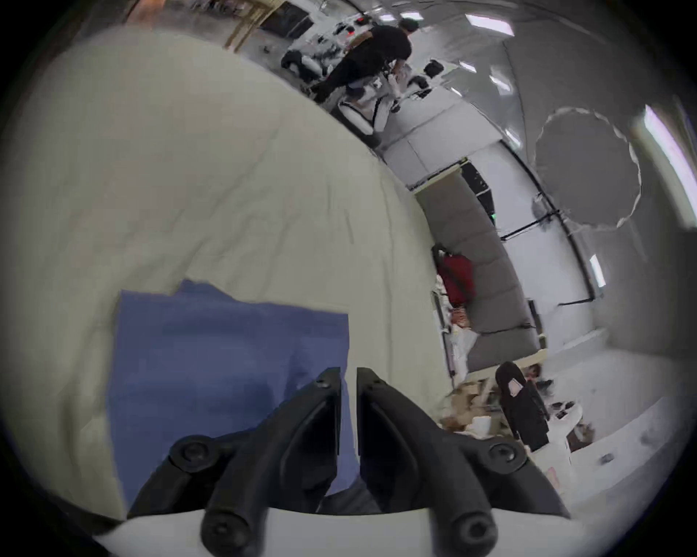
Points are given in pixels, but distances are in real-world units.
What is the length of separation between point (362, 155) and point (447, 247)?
25.12 inches

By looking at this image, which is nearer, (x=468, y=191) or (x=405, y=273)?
(x=405, y=273)

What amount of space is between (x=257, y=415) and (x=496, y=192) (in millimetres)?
7368

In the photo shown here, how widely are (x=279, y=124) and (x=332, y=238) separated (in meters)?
0.32

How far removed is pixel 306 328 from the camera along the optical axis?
245 mm

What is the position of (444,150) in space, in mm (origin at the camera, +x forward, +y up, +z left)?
(2306, 1753, -1306)

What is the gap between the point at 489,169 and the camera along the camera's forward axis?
5.30 meters

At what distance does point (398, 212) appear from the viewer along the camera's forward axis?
76.3 centimetres

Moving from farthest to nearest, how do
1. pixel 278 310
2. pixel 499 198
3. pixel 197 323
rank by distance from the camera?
pixel 499 198, pixel 278 310, pixel 197 323

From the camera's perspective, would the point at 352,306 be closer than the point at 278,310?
No

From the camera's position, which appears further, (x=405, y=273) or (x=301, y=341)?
(x=405, y=273)

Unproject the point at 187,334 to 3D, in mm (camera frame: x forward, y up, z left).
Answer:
(136, -47, 135)

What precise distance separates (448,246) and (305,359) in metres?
1.01

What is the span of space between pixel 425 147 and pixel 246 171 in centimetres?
311.3

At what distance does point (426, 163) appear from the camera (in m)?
2.48

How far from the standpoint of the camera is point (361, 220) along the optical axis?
18.93 inches

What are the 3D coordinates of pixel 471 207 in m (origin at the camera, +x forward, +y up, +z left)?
(0.973, 0.393, -0.673)

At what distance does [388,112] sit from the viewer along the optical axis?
1.89 m

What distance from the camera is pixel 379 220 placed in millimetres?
572

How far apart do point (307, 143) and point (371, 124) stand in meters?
2.26

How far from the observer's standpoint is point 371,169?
0.76 m

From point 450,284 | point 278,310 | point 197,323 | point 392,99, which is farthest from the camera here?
point 392,99

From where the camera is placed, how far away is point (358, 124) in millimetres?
1900
